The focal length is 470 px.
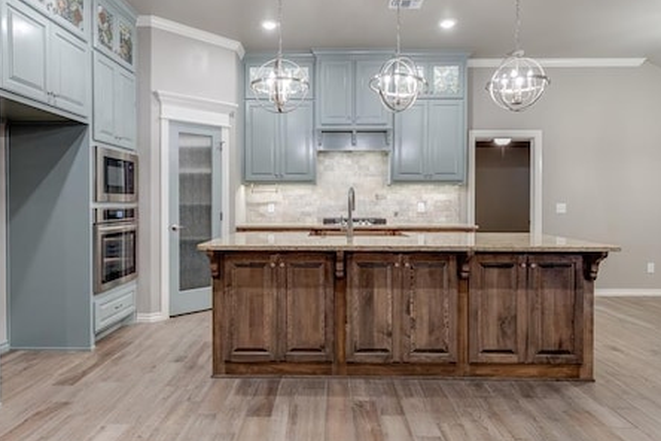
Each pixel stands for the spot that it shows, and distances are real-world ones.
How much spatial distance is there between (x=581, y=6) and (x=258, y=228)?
397 cm

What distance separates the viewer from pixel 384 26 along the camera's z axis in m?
4.91

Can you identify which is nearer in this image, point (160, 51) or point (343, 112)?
point (160, 51)

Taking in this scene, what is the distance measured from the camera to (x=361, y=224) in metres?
5.70

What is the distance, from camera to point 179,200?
16.0 ft

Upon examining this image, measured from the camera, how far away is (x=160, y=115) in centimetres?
468

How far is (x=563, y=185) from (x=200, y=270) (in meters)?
4.62

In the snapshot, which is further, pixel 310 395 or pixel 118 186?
pixel 118 186

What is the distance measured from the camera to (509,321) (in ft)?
10.6

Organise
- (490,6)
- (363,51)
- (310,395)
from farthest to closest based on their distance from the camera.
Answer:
1. (363,51)
2. (490,6)
3. (310,395)

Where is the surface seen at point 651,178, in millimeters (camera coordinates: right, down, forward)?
(4098, -549, 6113)

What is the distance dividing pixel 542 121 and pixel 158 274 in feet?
16.4

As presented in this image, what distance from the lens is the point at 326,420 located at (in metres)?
2.67

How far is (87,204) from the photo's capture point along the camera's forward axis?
12.3ft

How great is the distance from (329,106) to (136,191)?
8.16 feet

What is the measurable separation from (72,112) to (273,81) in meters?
1.53

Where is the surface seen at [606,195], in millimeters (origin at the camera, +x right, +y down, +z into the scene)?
(3529, -321, 6114)

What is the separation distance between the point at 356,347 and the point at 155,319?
244cm

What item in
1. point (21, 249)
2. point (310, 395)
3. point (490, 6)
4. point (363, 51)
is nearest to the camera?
point (310, 395)

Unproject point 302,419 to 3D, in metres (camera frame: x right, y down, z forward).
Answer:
(-0.16, 1.11, 2.69)

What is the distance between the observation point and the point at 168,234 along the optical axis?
477 centimetres

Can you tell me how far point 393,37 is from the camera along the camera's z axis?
17.4 ft

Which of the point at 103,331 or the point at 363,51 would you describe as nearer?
the point at 103,331
